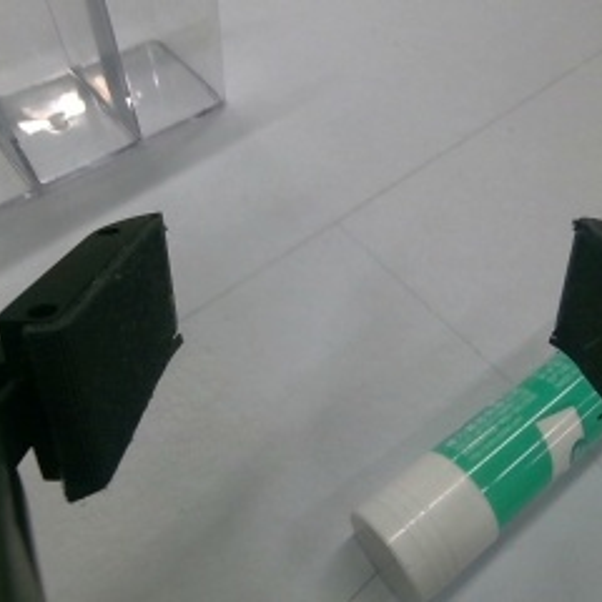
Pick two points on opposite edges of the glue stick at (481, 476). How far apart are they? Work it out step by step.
Real size ≈ 2.5 cm
Opposite edges: (452, 438), (515, 519)
Apparent size = √((515 − 452)² + (519 − 438)²) = 103 px
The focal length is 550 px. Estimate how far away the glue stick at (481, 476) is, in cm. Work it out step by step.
Distance = focal length × real size ÷ apparent size = 550 × 2.5 ÷ 103 = 13.3 cm
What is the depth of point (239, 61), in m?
0.246
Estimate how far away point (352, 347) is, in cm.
17.2
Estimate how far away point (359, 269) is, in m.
0.189
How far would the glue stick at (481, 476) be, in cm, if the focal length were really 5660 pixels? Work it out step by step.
Distance = focal length × real size ÷ apparent size = 5660 × 2.5 ÷ 103 = 137.4 cm
